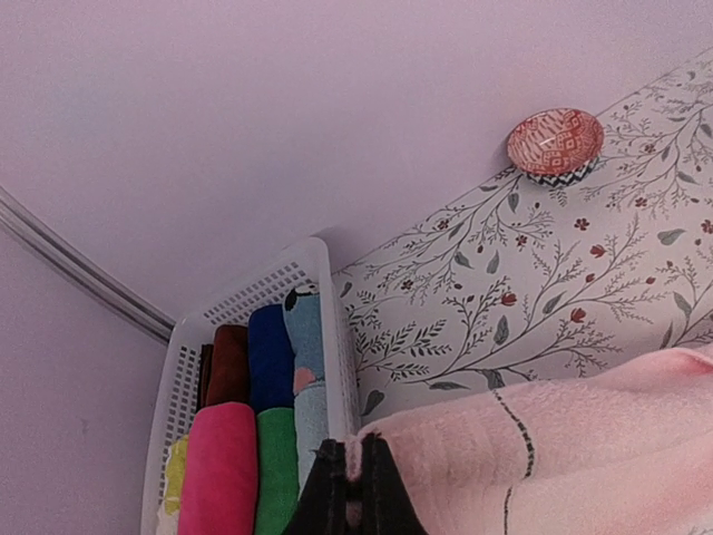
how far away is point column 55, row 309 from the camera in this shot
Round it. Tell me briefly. Point column 55, row 309 is at a depth of 38 centimeters.
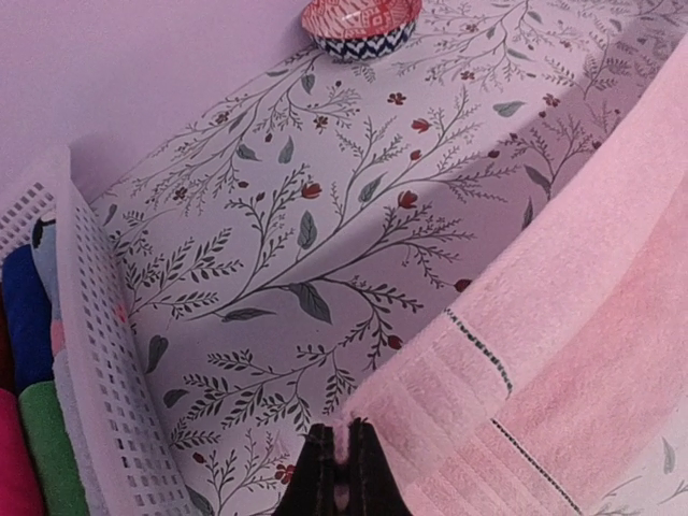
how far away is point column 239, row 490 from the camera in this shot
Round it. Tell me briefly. Point column 239, row 490 is at a depth of 20 centimeters.
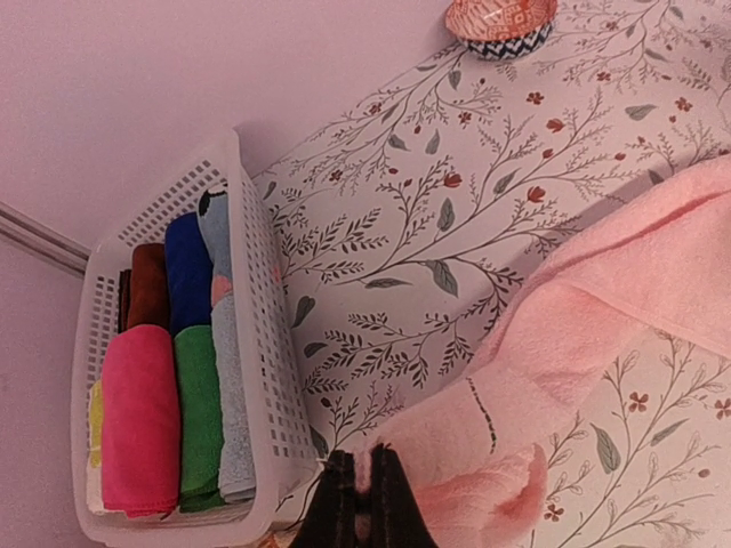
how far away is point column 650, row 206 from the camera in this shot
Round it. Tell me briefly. Point column 650, row 206 is at a depth of 20 centimeters.
